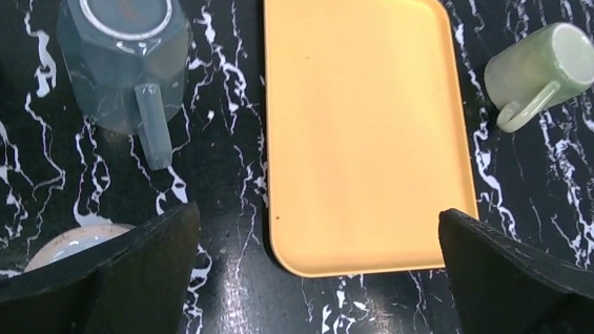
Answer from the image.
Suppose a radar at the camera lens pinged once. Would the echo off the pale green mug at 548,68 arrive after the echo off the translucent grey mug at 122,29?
Yes.
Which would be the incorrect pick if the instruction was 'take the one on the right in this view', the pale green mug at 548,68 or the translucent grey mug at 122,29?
The translucent grey mug.
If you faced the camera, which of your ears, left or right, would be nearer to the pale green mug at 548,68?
Left.
